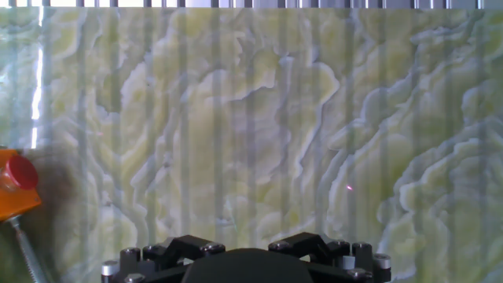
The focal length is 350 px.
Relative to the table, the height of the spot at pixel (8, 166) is 4.9 cm.
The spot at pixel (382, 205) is 0.0 cm above the table.
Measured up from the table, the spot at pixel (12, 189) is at 4.5 cm.
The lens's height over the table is 41.0 cm.
